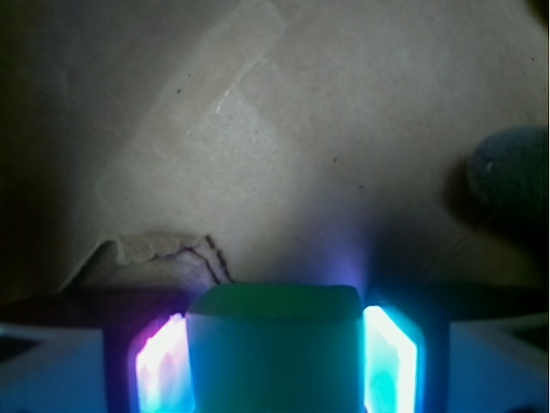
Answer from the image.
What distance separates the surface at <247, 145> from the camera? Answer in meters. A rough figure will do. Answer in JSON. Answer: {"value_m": 0.06}
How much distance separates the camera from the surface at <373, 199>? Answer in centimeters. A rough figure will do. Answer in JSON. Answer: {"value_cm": 6}
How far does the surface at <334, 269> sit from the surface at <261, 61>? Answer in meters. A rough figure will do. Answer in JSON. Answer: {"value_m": 0.05}
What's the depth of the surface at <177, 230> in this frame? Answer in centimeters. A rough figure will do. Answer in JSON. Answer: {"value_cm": 7}
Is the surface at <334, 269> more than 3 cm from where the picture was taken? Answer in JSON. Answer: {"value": true}
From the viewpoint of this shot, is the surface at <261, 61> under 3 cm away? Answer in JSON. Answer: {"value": false}
